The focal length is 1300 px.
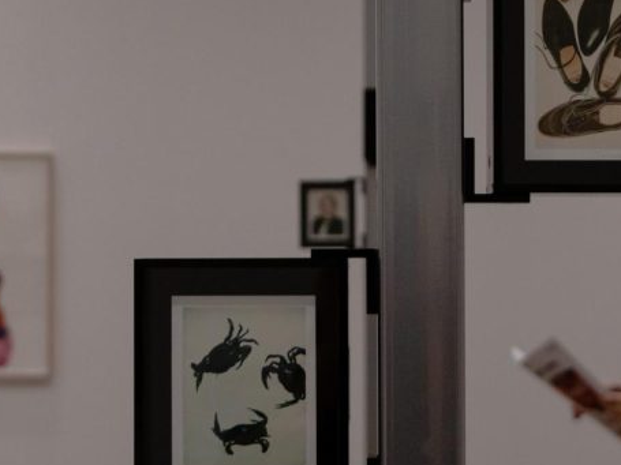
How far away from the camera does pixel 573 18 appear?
137 cm

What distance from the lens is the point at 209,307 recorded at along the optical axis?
4.61ft

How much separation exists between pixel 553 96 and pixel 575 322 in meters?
4.83

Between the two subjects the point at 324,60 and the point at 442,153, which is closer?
the point at 442,153

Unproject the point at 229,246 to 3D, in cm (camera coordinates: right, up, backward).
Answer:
(-38, -6, -607)

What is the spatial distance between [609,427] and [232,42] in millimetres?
3377

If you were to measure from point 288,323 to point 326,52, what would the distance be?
4.85 metres

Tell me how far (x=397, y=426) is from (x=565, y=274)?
197 inches

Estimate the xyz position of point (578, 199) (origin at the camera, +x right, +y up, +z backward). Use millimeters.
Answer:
(1282, 157, -6198)

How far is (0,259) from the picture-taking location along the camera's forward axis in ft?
20.1

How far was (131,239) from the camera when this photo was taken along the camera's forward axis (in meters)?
6.12

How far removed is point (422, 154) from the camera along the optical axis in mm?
1188

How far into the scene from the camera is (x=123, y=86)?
614cm

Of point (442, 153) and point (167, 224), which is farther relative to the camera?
point (167, 224)

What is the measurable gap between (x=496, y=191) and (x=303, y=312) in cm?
24

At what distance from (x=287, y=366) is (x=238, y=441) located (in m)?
0.10

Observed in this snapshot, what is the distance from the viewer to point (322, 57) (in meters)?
6.13

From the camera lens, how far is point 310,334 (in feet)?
4.50

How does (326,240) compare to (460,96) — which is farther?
(326,240)

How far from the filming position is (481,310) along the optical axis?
605cm

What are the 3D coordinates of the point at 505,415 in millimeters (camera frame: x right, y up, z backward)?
(915, -857, -6072)
